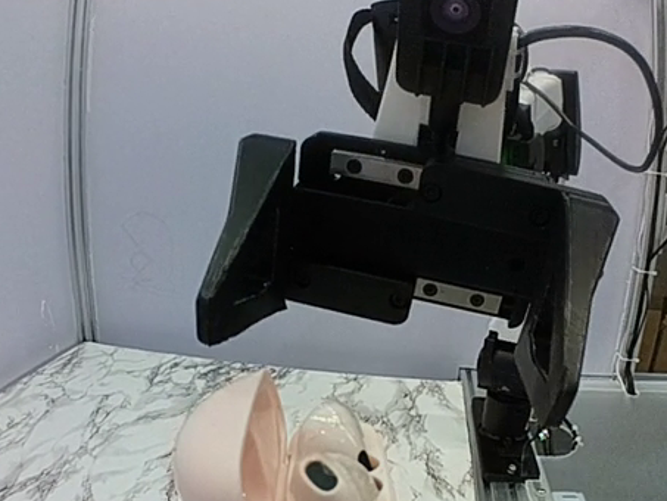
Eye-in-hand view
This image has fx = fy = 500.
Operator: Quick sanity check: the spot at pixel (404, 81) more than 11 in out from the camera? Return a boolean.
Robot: False
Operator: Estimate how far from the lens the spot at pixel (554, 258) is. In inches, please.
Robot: 5.9 in.
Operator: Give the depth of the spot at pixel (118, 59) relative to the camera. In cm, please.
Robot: 82.5 cm.
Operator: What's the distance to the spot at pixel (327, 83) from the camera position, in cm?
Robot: 76.4 cm.
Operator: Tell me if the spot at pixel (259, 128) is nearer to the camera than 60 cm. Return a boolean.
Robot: False
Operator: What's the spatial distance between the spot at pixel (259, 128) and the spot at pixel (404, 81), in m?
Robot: 0.674 m.
